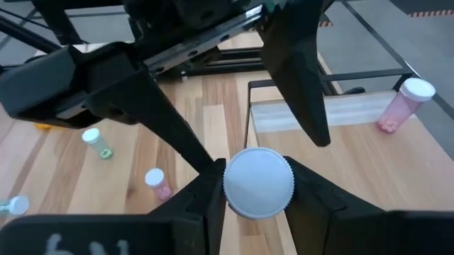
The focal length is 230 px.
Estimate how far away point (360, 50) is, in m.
2.021
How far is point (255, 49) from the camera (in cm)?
59.1
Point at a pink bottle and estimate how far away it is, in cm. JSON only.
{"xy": [416, 91], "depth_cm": 21.8}
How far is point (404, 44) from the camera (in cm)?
214.4
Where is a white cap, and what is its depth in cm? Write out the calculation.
Position in the image: (259, 181)
Opposite edges: (223, 183), (294, 183)
Apparent span = 294 - 223 = 71 px
Real span ≈ 2.6 cm
Depth = focal length × real span / apparent span = 230 × 2.6 / 71 = 8.4 cm
